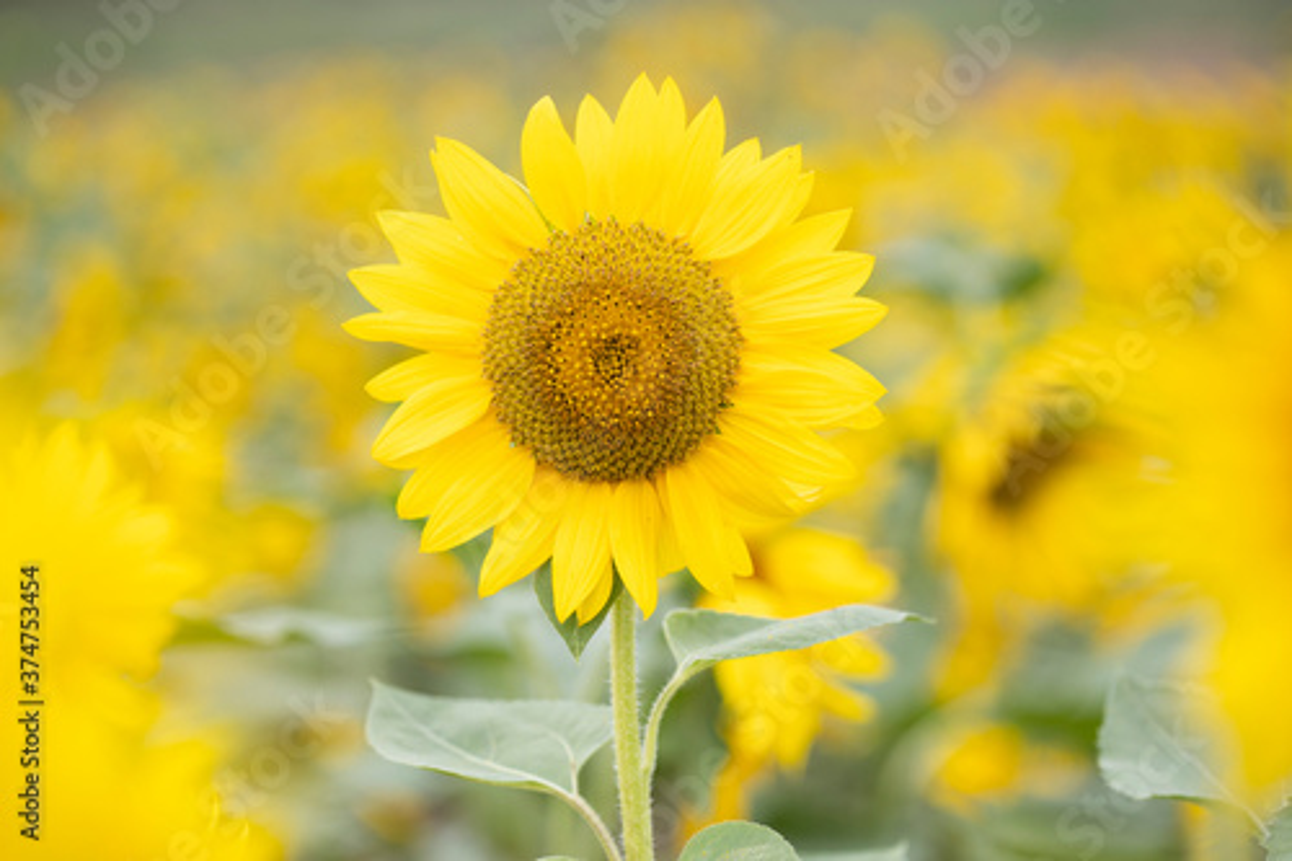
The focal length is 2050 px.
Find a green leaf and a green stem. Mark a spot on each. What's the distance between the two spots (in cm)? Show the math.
Green leaf: at (750, 642), depth ≈ 56.3 cm
Green stem: at (657, 720), depth ≈ 58.4 cm
Gap in the image plane ≈ 3.5 cm
Depth gap = 58.4 - 56.3 = 2.1 cm
Distance = sqrt(gap in the image plane^2 + depth gap^2) = sqrt(3.5^2 + 2.1^2) = 4.1 cm
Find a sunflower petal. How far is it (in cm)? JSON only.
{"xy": [807, 386], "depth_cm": 58.3}
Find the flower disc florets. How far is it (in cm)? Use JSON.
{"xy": [611, 352], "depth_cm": 59.6}
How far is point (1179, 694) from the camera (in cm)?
63.6
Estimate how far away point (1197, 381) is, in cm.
51.6
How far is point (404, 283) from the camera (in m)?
0.587
